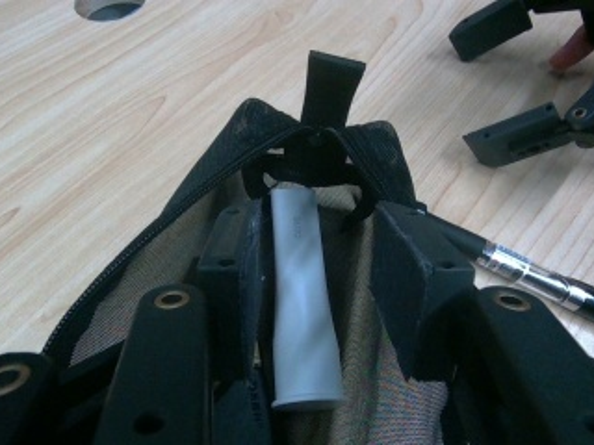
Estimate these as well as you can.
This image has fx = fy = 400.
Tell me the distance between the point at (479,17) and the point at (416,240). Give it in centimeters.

21.1 cm

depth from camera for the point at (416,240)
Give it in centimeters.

8.4 cm

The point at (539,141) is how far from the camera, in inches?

7.4 in

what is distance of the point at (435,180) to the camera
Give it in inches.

8.2 in

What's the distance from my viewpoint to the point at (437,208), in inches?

7.9 in

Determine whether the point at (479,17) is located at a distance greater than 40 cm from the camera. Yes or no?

no

